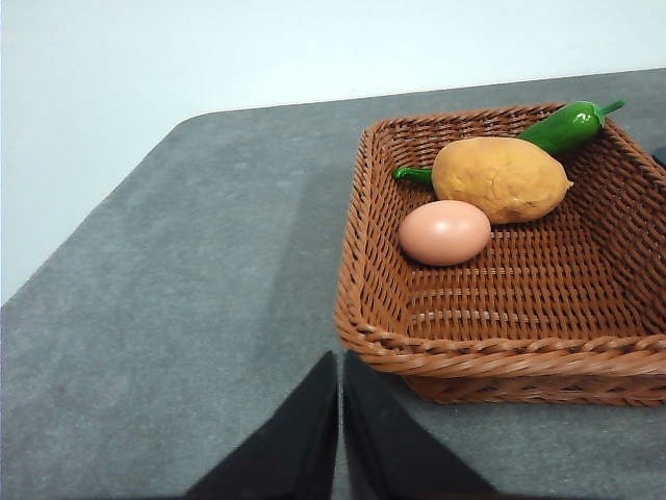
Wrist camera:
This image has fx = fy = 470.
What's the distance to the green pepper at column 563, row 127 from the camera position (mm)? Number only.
357
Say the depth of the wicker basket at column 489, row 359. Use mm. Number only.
187
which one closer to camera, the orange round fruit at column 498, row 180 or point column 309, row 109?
orange round fruit at column 498, row 180
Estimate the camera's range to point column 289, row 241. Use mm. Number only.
388
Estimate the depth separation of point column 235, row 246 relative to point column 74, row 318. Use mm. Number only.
57
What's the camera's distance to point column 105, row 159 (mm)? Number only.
755
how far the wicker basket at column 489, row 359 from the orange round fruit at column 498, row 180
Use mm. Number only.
165
